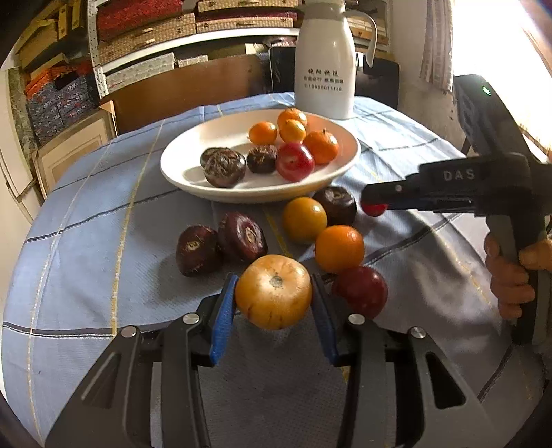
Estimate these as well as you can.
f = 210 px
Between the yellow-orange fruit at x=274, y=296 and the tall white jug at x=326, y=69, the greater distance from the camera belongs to the tall white jug.
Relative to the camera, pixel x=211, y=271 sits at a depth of 152 millimeters.
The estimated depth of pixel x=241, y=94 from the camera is 989 millimeters.
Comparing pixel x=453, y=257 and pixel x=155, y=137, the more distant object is pixel x=155, y=137.
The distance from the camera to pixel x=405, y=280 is 144 millimeters.
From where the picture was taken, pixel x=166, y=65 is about 768 millimeters away.
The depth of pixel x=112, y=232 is 195 millimeters.
